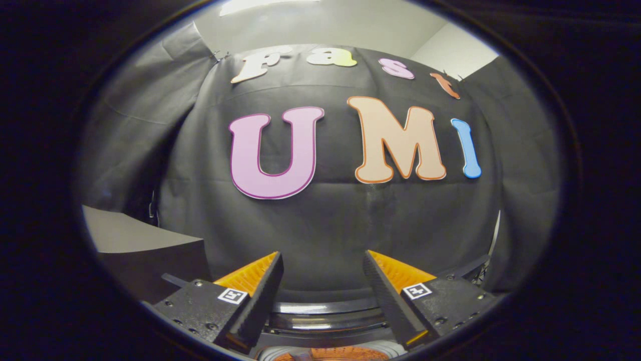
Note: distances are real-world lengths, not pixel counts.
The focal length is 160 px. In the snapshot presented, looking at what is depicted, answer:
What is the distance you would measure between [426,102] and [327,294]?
3.143 ft

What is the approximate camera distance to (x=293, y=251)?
1.398ft

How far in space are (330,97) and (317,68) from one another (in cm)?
23.4

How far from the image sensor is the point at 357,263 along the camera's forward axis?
0.428 meters

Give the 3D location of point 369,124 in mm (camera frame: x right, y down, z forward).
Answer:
(148, -237, 494)

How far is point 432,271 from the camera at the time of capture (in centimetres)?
43.2

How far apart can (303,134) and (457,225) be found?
0.683m

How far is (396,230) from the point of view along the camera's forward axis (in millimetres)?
449

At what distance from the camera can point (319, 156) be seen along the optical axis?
1.539 ft

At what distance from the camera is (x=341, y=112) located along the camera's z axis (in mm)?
499

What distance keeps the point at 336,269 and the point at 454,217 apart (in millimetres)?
478

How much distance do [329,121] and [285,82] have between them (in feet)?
0.965

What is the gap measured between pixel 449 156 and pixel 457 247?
424 millimetres

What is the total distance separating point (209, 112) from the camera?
1.635 feet

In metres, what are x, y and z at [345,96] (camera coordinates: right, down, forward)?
(0.075, -0.380, 0.513)

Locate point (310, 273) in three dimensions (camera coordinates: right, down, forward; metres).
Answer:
(-0.042, 0.290, 0.418)

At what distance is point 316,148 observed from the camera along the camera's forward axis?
47.2 cm

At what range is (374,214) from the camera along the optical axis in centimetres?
45.3
